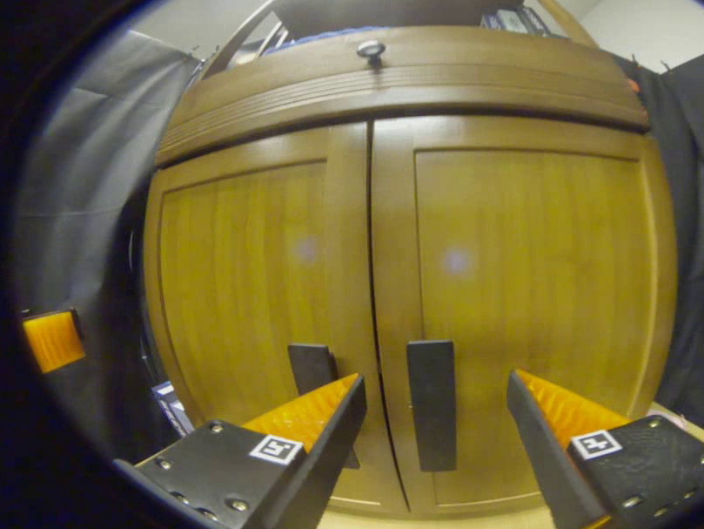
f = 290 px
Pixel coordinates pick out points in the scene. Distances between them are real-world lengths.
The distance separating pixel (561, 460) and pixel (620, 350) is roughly 7.6 in.
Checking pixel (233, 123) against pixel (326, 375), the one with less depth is pixel (326, 375).
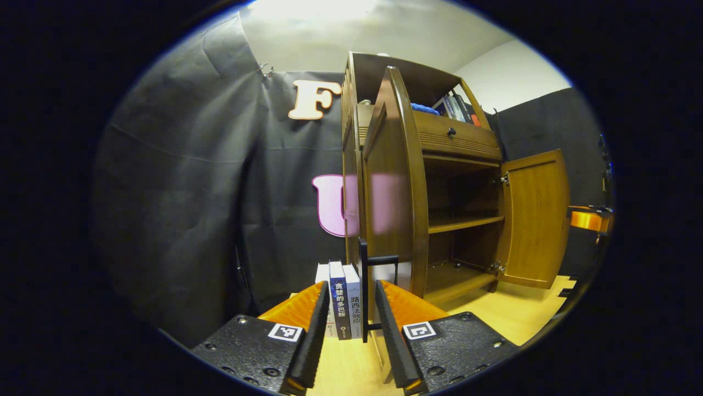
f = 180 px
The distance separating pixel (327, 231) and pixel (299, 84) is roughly 34.7 in.
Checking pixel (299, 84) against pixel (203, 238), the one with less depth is pixel (203, 238).
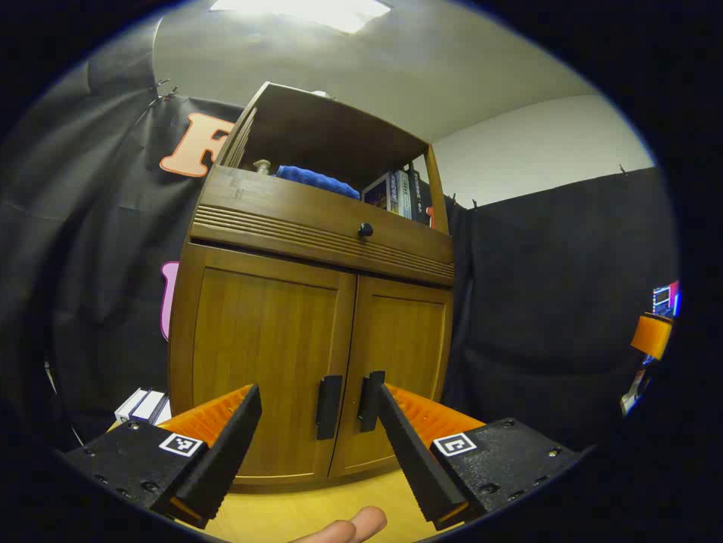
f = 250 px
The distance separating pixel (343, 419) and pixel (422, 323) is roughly 10.2 in.
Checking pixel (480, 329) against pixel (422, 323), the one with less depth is pixel (422, 323).
